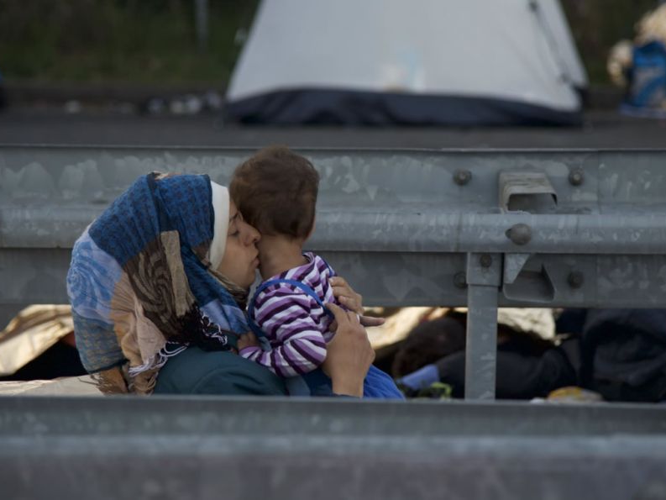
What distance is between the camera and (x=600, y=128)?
10.1 meters

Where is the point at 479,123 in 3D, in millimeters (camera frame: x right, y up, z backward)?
(1216, 1050, -9594)

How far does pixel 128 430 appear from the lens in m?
1.73

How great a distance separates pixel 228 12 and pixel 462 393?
13454 mm

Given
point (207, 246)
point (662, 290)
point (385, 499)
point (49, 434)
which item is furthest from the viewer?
point (662, 290)

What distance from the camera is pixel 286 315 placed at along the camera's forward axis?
2.86 meters

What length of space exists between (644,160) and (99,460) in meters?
2.79

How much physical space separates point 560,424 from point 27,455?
0.75 meters

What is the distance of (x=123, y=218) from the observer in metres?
2.75

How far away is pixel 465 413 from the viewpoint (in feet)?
5.58

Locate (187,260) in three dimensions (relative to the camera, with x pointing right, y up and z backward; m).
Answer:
(-0.35, -0.03, -2.81)

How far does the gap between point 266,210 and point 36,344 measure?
6.65ft

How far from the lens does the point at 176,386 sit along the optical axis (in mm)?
2779

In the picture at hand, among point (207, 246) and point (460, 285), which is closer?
point (207, 246)

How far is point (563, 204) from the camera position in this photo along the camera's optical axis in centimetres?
376

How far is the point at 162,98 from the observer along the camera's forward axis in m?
13.4

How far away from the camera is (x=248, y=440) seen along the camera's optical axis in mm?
1443

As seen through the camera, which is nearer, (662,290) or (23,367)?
(662,290)

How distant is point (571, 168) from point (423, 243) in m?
0.82

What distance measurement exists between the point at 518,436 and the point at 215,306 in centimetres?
136

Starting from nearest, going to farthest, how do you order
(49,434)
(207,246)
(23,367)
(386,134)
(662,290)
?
(49,434), (207,246), (662,290), (23,367), (386,134)

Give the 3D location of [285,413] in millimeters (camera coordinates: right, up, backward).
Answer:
(-69, -241, -1719)

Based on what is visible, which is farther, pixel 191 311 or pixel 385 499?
pixel 191 311
